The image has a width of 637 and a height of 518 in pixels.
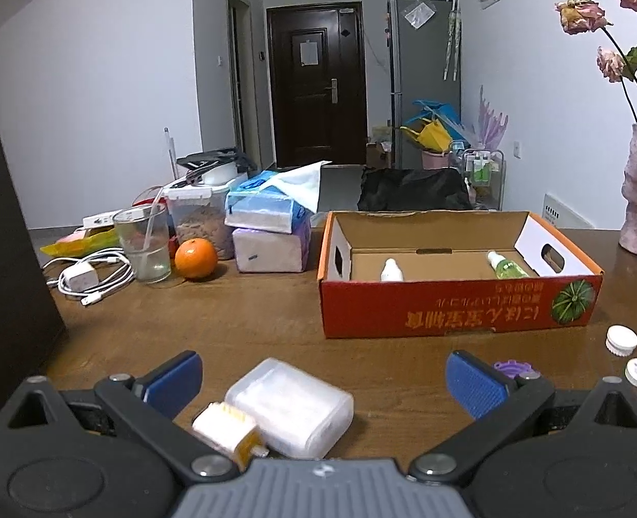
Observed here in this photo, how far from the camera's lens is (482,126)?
227.4cm

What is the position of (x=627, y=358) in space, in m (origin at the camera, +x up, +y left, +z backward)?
(-0.111, -0.344, -0.315)

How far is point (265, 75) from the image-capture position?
4268 mm

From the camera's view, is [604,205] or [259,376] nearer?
[259,376]

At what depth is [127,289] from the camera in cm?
53.3

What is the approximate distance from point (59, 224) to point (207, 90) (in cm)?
186.9

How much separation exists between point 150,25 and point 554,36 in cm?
261.3

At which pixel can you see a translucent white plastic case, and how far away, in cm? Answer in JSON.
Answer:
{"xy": [292, 407], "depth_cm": 26.9}

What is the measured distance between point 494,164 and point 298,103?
3215 millimetres

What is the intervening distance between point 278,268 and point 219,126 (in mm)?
2815

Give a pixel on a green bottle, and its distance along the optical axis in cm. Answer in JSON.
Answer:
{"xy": [507, 266], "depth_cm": 46.9}

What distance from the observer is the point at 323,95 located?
4.45m

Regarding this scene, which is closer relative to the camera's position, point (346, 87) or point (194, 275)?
point (194, 275)

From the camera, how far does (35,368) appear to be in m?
0.36

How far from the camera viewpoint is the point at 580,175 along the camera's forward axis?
3.827 feet

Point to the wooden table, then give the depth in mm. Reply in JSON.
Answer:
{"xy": [251, 323], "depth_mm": 445}

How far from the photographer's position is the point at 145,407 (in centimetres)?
7.8

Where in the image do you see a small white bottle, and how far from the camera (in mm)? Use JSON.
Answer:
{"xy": [392, 270], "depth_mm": 488}

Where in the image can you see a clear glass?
(145,243)

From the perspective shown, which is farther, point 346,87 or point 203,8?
point 346,87

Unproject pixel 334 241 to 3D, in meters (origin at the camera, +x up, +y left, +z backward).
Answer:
(0.023, -0.022, -0.514)

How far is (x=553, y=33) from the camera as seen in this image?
1171mm
